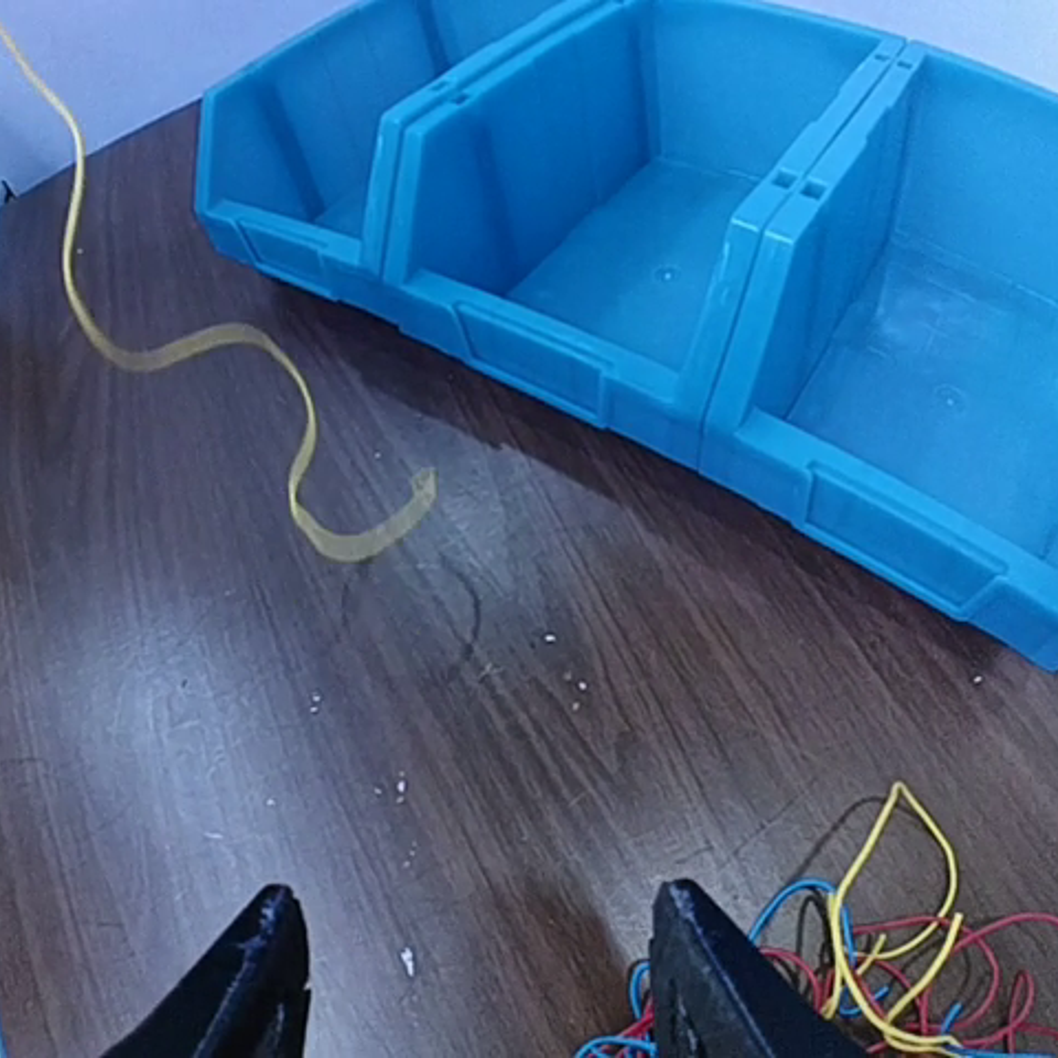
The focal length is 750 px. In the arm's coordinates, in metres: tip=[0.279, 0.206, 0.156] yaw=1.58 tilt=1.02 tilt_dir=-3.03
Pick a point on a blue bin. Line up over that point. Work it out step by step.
Blue bin: pixel (937, 395)
Where the gripper would land: (554, 951)
Offset right in the picture ≈ 0.190 m
Offset up in the picture ≈ 0.202 m
Picture right, in the arm's axes = (cos(yaw), sin(yaw)) = (cos(1.58), sin(1.58)) = (-0.009, 1.000)
Picture up, in the arm's axes = (-sin(yaw), cos(yaw)) = (-1.000, -0.009)
Move = offset right × picture right + offset up × picture up = 0.190 × (-0.009, 1.000) + 0.202 × (-1.000, -0.009) = (-0.204, 0.188) m
Target = tip + move = (0.279, 0.206) + (-0.204, 0.188) = (0.075, 0.394) m
Distance to move = √((-0.204)² + 0.188²) = 0.277 m
Lined up to begin with (within 0.02 m)? 0.277 ≥ 0.02, so no
